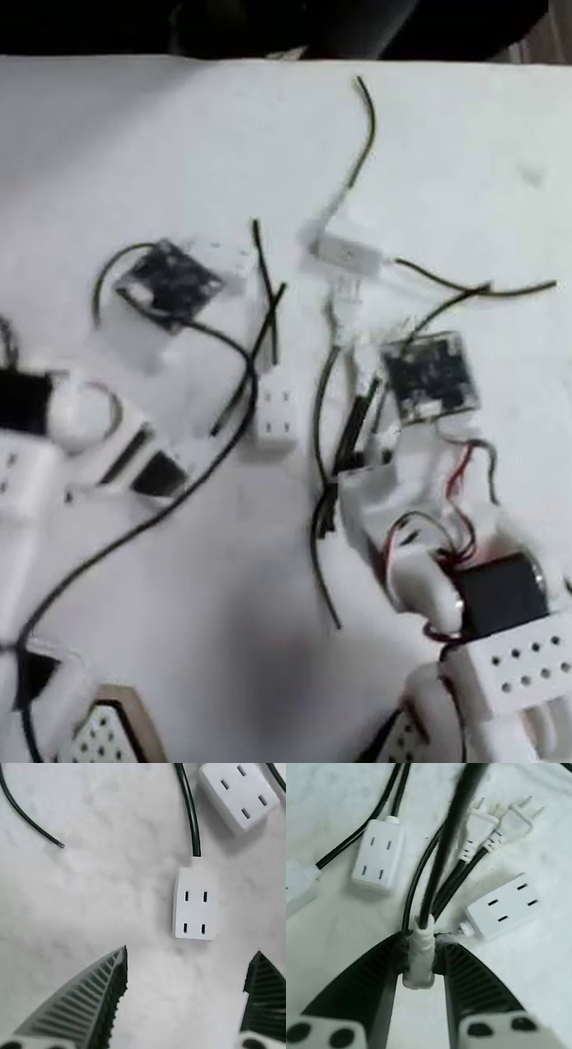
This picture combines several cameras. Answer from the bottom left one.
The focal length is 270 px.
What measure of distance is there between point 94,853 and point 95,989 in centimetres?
10.4

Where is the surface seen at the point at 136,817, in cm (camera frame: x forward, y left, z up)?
(17.1, 0.4, 5.6)

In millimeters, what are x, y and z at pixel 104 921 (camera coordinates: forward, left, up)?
(191, 27, -11)

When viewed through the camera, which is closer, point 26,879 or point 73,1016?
point 73,1016

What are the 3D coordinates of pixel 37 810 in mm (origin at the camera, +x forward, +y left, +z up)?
(178, 70, 63)

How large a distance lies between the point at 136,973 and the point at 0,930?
0.107 metres

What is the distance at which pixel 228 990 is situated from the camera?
0.194 meters

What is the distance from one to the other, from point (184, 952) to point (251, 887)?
0.062m

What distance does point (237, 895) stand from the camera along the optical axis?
179mm

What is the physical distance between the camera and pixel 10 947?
0.205m

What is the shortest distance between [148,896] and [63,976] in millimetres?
90

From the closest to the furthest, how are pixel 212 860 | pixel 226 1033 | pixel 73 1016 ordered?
pixel 73 1016
pixel 212 860
pixel 226 1033

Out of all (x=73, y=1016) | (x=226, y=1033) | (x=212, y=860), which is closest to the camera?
(x=73, y=1016)

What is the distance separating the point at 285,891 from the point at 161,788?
0.336 feet

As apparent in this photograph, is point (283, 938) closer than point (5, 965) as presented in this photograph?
Yes

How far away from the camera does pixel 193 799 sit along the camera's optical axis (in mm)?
167

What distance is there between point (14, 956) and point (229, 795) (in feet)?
0.607

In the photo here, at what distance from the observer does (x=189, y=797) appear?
0.165m

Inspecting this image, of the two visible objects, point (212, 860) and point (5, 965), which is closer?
point (212, 860)

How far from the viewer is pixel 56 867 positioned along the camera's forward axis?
0.612 ft

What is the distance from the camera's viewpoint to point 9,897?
196 millimetres

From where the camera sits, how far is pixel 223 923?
18.4 cm

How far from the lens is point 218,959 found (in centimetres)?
19.0
